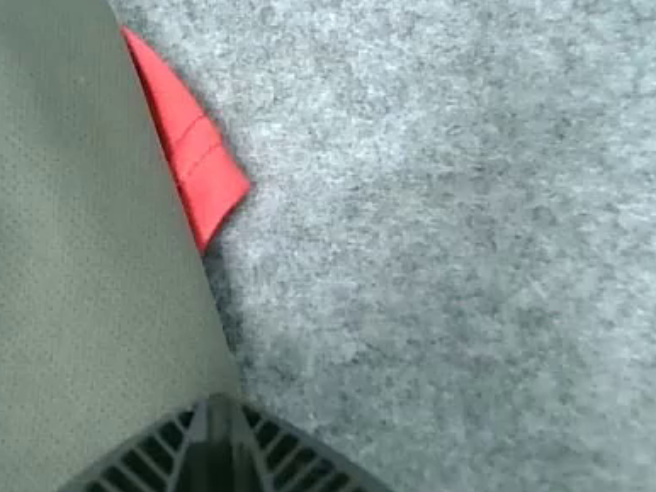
Q: What's the z-distance of the surface at (576,212) from the camera? Answer in a sentence.
A: Seen from the camera, the surface at (576,212) lies at a depth of 18.1 cm.
Q: For this photo, is the surface at (29,392) or the surface at (480,452) closer to the camera? Answer in a sentence.
A: Between the surface at (29,392) and the surface at (480,452), the one that comes first in depth is the surface at (29,392).
Q: Given the surface at (383,90) and the surface at (4,175), return the one farther from the camera. Answer in a sentence.
A: Checking the surface at (383,90) against the surface at (4,175), the farther from the camera turns out to be the surface at (383,90).
Q: Depth to the surface at (503,453), please. Answer in a sentence.
A: Relative to the camera, the surface at (503,453) sits at a depth of 17.0 cm.
